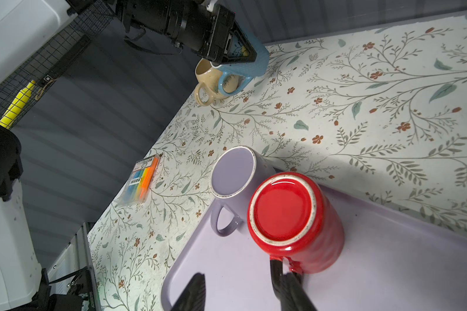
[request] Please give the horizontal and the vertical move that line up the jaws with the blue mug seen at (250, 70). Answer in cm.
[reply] 1.9 to the right and 8.0 up
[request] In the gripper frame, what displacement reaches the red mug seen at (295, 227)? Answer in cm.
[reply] 4.9 to the right, 3.5 down and 7.5 forward
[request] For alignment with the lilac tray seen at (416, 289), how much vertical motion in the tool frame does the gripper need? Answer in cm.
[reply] 8.2 down
